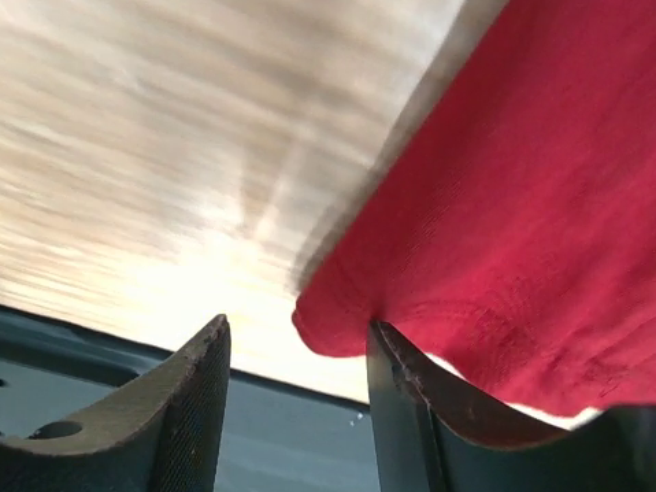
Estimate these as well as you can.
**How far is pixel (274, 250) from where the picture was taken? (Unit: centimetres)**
about 15.9 centimetres

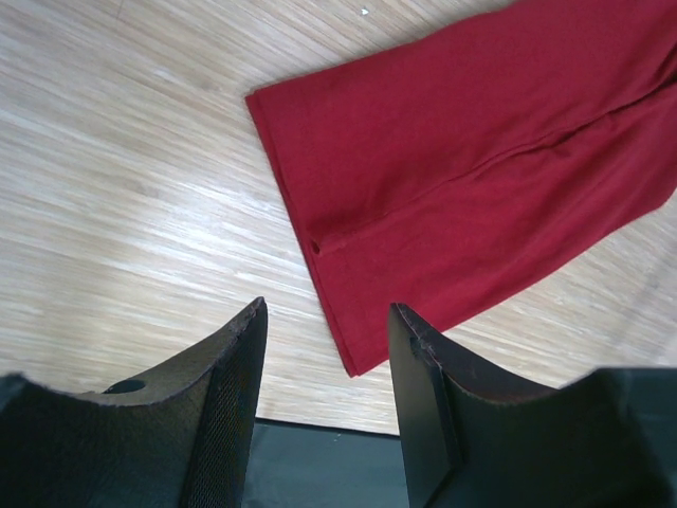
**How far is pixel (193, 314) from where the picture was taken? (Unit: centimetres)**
about 28.2 centimetres

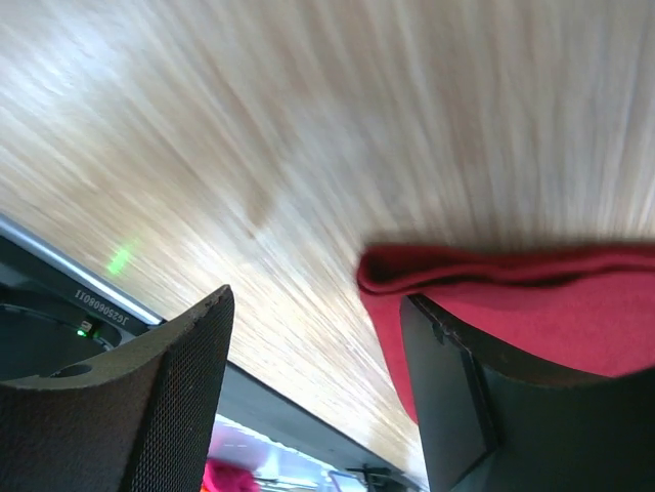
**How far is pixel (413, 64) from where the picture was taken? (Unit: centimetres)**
about 8.1 centimetres

